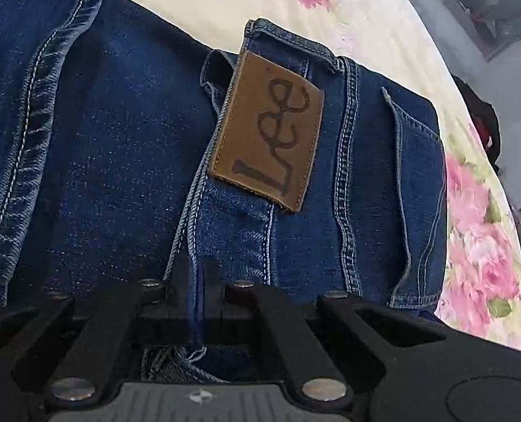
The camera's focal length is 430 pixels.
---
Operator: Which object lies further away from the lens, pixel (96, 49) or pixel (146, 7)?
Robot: Pixel (146, 7).
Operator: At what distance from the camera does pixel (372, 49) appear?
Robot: 50 cm.
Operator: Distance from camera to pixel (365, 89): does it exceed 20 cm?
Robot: Yes.
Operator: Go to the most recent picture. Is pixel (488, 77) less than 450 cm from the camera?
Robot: Yes.
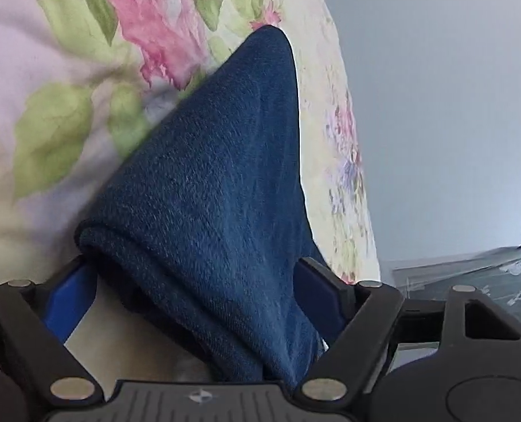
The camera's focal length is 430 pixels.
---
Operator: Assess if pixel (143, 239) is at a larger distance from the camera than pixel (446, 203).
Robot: No.
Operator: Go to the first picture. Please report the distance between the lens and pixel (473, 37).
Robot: 244 cm.
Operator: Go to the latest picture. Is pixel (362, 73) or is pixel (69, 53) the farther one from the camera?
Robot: Pixel (362, 73).
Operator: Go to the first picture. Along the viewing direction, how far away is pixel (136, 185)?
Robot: 18 cm.
